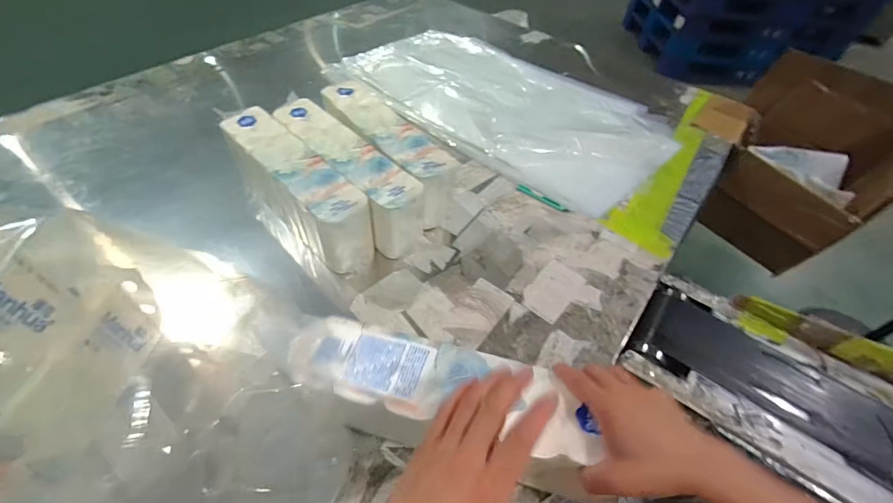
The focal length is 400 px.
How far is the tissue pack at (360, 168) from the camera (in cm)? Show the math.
Endpoints: (294, 100), (410, 252)
Real span ~ 38.2 cm
Span in pixels = sqrt((410 - 294)**2 + (252 - 100)**2) = 191 px
Depth = focal length * real span / span in pixels = 400 * 38.2 / 191 = 80.0 cm
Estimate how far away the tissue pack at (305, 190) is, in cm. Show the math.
Endpoints: (223, 120), (372, 259)
Real span ~ 39.6 cm
Span in pixels = sqrt((372 - 223)**2 + (259 - 120)**2) = 204 px
Depth = focal length * real span / span in pixels = 400 * 39.6 / 204 = 77.6 cm
